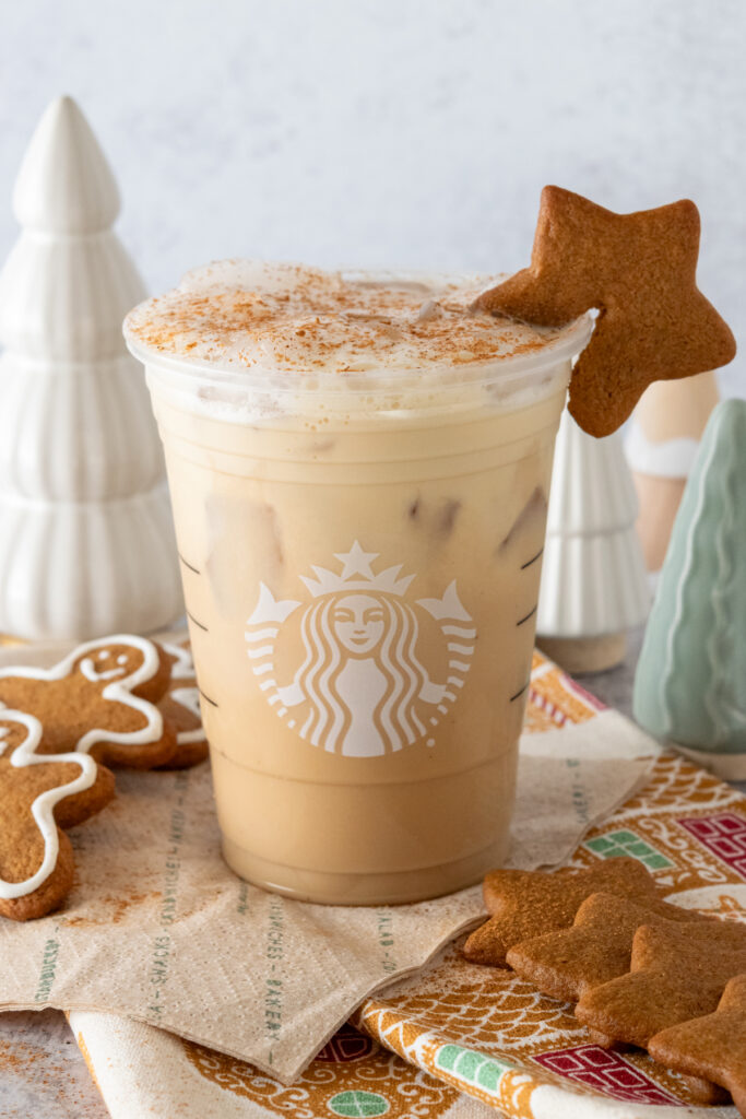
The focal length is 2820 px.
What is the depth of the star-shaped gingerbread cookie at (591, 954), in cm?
56.8
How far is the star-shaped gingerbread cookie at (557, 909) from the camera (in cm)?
59.0
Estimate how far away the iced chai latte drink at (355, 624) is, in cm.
58.2
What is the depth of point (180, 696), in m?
0.676
